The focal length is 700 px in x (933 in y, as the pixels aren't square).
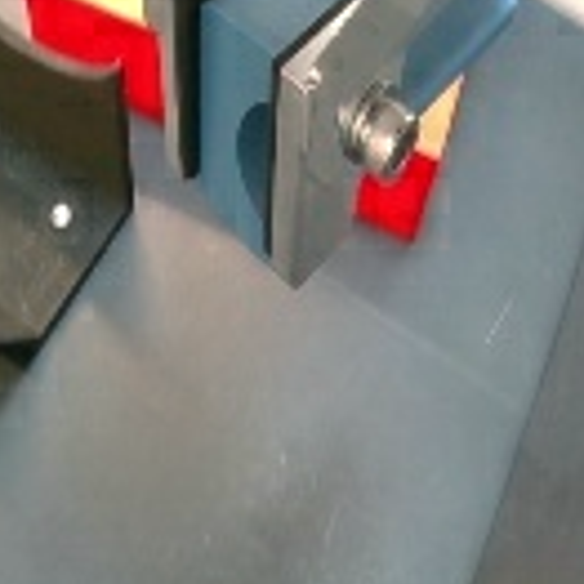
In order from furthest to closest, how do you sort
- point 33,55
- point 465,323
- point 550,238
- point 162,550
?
point 550,238, point 465,323, point 33,55, point 162,550

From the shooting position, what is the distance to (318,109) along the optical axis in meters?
0.119

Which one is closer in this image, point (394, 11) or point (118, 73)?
point (394, 11)

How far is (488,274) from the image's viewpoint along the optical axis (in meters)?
0.367

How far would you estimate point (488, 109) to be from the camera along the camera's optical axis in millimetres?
420

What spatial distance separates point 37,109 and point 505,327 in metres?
0.247

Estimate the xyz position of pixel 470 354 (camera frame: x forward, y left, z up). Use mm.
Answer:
(345, -85, -23)

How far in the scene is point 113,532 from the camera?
28.5cm

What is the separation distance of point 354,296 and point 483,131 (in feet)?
0.398

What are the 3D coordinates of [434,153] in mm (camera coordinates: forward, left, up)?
(331, -65, 48)

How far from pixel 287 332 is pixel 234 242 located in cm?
4.7

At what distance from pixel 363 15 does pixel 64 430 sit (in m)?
0.236

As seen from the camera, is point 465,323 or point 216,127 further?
point 465,323

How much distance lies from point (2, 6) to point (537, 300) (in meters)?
0.333

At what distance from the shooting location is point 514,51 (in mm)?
445

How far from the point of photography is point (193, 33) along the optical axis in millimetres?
135

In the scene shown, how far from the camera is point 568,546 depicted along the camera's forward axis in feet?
0.951

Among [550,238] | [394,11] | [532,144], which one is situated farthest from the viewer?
[532,144]

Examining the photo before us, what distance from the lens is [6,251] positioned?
1.083ft

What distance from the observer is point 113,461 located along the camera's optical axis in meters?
0.298

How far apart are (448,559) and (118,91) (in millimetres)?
209

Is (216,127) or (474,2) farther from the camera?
(474,2)

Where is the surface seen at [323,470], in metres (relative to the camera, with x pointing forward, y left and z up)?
(0.309, -0.013, -0.059)
